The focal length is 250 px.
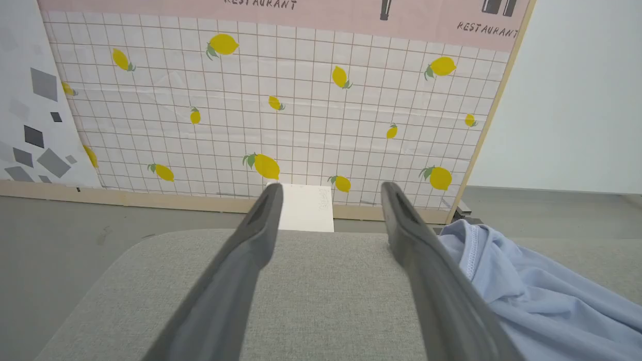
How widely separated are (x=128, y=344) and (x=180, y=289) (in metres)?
0.059

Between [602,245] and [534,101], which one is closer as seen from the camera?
[602,245]

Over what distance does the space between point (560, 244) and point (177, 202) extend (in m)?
0.952

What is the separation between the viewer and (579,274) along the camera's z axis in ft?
1.022

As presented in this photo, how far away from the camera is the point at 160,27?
582 millimetres

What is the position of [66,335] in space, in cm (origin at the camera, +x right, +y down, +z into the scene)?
(-23.1, 14.2, 22.0)

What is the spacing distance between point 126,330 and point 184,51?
24.39 inches

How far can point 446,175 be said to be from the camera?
0.808m

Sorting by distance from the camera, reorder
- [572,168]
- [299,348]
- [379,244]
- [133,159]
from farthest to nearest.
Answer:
[572,168] > [133,159] > [379,244] > [299,348]

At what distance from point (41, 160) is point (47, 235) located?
23.5 cm

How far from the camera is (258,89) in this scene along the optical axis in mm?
664

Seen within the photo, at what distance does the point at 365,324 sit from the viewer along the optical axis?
9.29 inches

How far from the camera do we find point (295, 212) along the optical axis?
70.1cm

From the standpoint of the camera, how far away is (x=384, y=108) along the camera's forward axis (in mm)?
697

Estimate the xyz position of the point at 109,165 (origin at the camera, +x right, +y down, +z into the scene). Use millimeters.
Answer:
(-653, -45, 767)

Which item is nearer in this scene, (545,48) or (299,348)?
(299,348)

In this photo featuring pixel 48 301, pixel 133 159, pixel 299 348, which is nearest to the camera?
pixel 299 348

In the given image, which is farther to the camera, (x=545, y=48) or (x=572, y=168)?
(x=572, y=168)

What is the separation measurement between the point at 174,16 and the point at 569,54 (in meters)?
1.172

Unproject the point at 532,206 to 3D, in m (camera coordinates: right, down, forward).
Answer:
(0.865, 0.107, 1.025)

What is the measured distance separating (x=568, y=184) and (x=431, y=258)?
1396mm

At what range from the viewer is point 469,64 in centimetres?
64.1

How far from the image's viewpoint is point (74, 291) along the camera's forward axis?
0.591 meters
